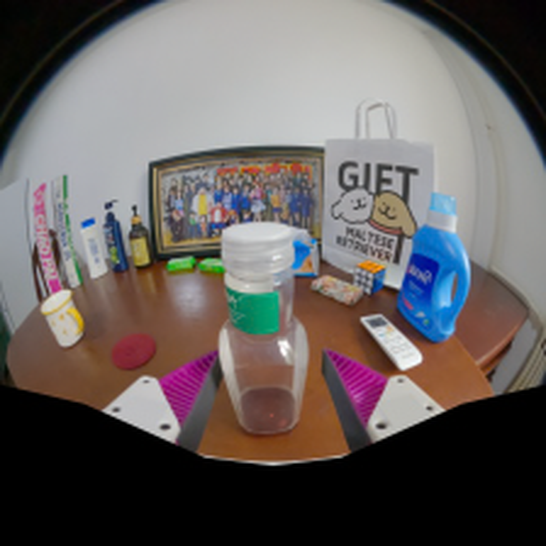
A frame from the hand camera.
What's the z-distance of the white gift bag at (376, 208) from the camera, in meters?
0.430
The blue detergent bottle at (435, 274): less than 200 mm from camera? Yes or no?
No.
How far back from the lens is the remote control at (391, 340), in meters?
0.275
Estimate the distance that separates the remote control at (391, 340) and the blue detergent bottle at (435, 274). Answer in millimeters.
128
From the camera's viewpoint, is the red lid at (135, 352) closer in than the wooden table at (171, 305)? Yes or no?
Yes.
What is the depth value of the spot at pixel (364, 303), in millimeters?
409
